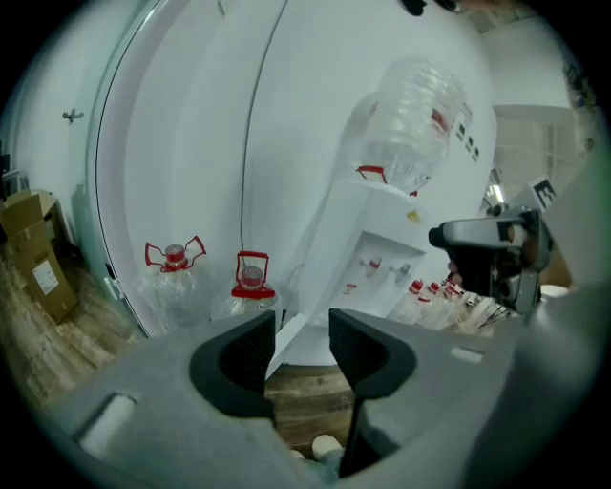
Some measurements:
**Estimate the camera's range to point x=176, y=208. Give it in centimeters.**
44 centimeters.

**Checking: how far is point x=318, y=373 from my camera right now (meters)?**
It's roughly 0.58 meters from the lens.

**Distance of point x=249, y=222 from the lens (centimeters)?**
The camera is 52 centimeters from point x=249, y=222.

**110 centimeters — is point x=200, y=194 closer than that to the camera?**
yes

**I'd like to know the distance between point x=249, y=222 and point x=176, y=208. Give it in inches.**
About 12 inches.

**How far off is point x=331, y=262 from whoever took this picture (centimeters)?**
Somewhere near 38 centimeters.

